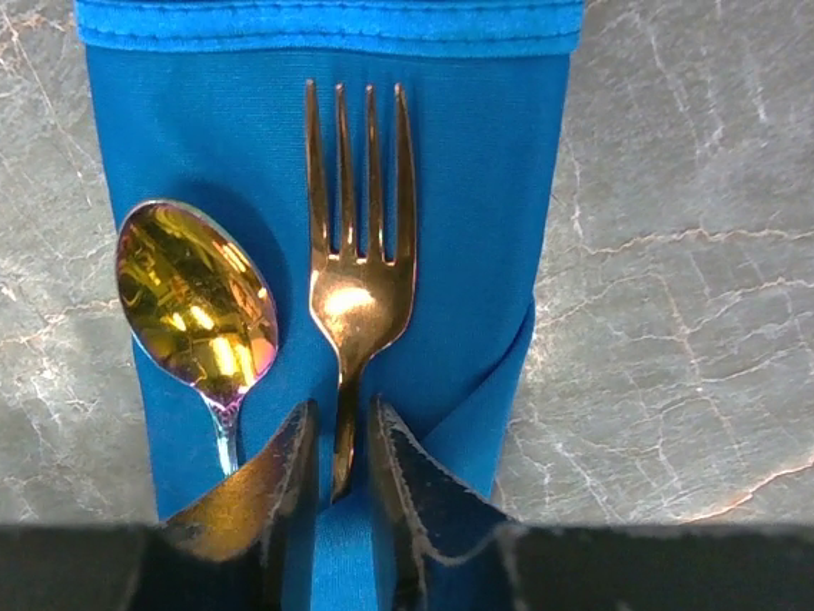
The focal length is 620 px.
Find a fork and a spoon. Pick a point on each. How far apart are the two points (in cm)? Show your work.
Fork: pixel (364, 285), depth ≈ 13.7 cm
Spoon: pixel (199, 311), depth ≈ 13.7 cm
Difference across the image ≈ 3.7 cm
Depth difference = 13.7 - 13.7 = 0.0 cm
Straight-line distance = √(difference across the image² + depth difference²) = √(3.7² + 0.0²) = 3.7 cm
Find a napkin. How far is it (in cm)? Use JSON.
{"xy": [203, 65], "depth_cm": 12.7}
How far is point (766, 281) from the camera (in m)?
0.134
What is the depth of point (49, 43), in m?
0.134
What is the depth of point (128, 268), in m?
0.135
